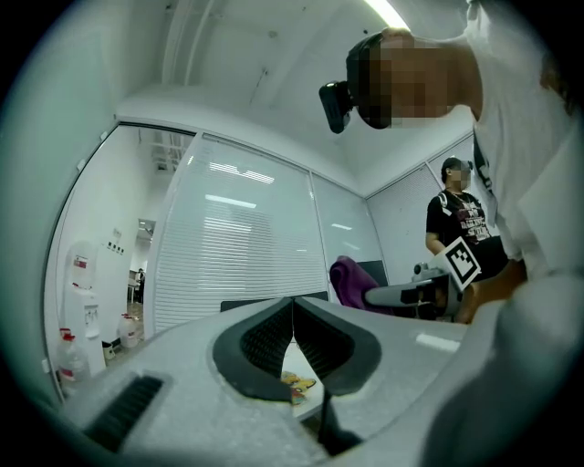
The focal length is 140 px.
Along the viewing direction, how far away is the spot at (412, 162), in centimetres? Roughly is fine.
I'd say 150 cm.
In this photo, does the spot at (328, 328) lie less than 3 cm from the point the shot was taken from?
Nope.
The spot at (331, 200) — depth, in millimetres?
1648 mm, roughly.
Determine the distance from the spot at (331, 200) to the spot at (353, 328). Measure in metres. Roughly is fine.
~1.72 m
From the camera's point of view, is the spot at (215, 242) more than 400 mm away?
Yep.
